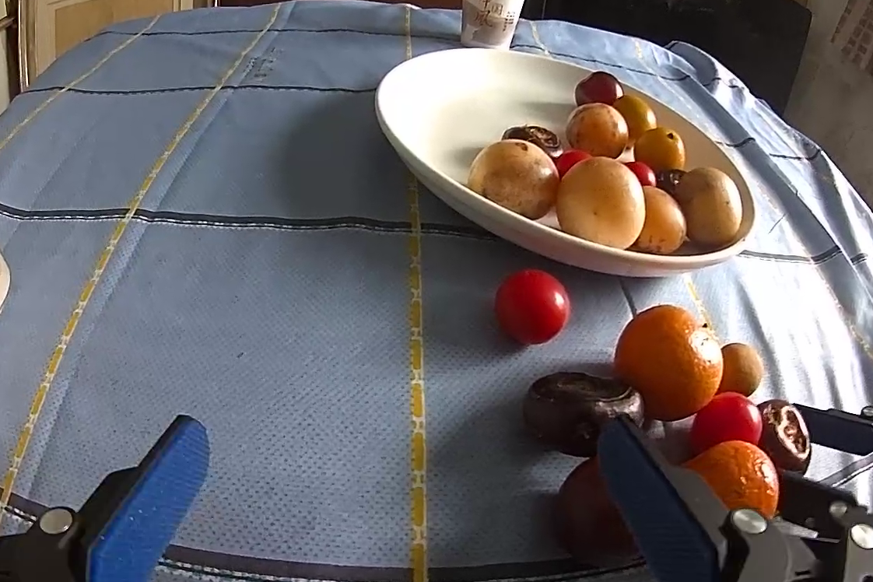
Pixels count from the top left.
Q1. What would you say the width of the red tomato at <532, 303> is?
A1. It's about 0.031 m across.

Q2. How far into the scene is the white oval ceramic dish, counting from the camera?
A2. Depth: 0.323 m.

